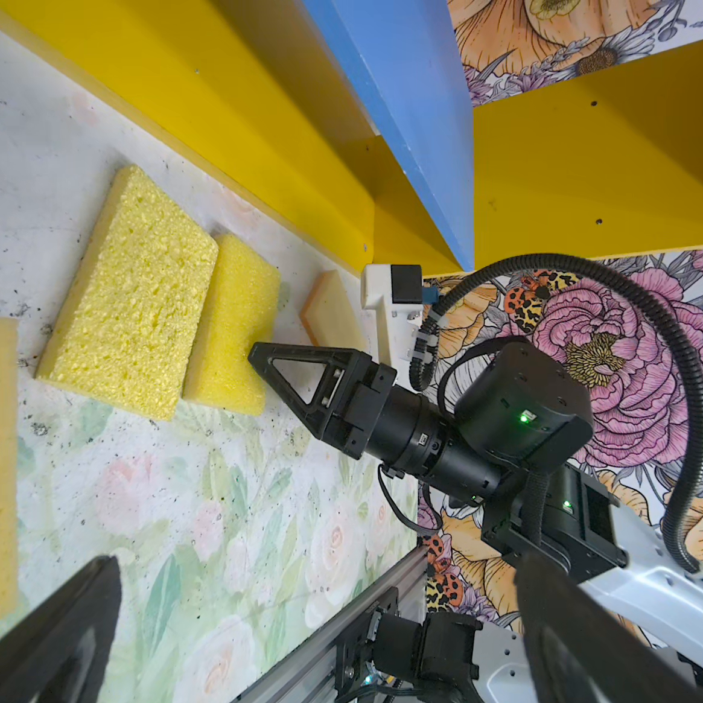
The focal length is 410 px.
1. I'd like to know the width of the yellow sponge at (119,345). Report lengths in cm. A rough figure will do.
7 cm
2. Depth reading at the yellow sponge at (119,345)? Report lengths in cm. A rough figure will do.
22 cm
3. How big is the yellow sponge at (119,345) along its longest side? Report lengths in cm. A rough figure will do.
12 cm
